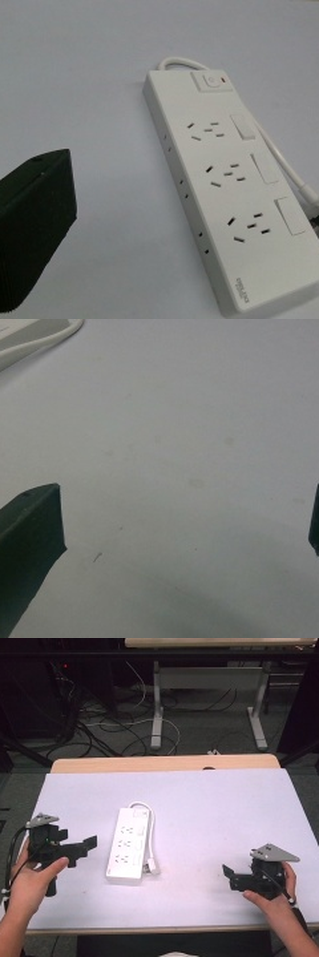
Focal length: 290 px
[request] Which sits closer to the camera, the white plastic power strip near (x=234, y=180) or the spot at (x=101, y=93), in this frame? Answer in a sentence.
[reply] Weighing the white plastic power strip near (x=234, y=180) against the spot at (x=101, y=93) for camera distance, the nearer is the white plastic power strip near (x=234, y=180).
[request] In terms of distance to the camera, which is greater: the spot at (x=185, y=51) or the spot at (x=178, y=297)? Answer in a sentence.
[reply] Between the spot at (x=185, y=51) and the spot at (x=178, y=297), the one lying at greater depth is the spot at (x=185, y=51).
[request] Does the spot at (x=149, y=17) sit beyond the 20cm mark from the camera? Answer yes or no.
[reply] yes
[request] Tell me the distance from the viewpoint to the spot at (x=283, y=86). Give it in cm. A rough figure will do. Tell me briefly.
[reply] The spot at (x=283, y=86) sits 34cm from the camera.
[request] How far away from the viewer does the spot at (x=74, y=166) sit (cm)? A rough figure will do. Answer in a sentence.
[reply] Judging by eye, the spot at (x=74, y=166) is 23cm from the camera.
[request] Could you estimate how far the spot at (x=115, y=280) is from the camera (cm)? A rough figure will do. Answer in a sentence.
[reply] In camera coordinates, the spot at (x=115, y=280) has a depth of 19cm.
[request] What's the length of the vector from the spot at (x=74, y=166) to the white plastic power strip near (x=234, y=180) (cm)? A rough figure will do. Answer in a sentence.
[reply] Measured point to point, the spot at (x=74, y=166) and the white plastic power strip near (x=234, y=180) are 12cm apart.
